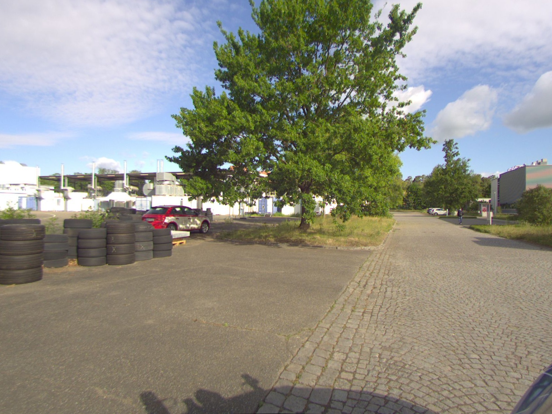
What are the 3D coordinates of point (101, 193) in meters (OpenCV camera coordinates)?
(-35.20, -2.71, 69.55)

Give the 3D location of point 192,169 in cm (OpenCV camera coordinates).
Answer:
(-347, -150, 1429)

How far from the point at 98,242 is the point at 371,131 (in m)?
10.2

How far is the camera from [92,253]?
834 centimetres

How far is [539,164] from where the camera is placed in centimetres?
5833

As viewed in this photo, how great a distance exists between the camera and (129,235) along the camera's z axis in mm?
8723

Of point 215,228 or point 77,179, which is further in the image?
point 77,179

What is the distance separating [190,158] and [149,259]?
226 inches

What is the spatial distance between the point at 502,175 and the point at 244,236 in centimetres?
7888

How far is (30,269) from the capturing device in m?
6.29

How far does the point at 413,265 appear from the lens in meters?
9.17

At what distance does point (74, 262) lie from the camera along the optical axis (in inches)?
332

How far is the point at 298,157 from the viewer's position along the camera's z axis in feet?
34.7

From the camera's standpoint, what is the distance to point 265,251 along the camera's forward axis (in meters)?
11.1

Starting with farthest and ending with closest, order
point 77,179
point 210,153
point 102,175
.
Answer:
point 77,179 > point 102,175 > point 210,153

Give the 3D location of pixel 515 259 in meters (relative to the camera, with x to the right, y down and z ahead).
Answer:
(6.94, 1.46, 9.88)

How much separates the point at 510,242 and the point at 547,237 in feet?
5.20

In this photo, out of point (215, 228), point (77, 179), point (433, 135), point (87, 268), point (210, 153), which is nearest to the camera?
point (87, 268)

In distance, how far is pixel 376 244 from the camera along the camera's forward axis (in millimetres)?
13533

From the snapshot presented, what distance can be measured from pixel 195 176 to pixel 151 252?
6194 mm

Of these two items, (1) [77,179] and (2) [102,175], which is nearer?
(2) [102,175]

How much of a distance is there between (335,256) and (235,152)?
5.03m

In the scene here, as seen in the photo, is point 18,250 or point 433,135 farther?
point 433,135
